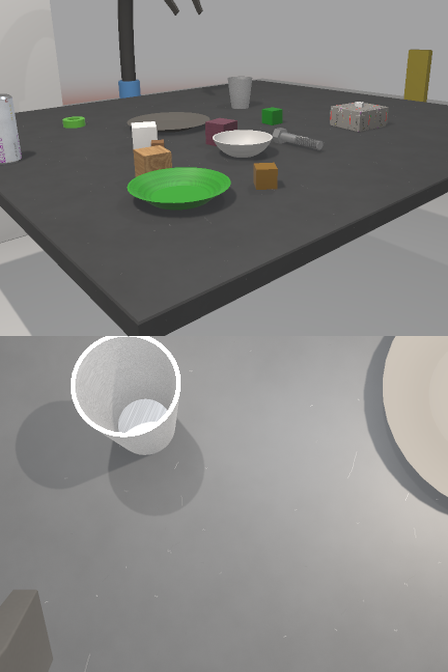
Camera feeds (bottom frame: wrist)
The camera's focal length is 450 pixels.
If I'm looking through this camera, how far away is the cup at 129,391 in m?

0.380 m

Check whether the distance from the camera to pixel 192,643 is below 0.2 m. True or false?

false

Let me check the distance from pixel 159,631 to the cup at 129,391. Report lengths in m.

0.204 m

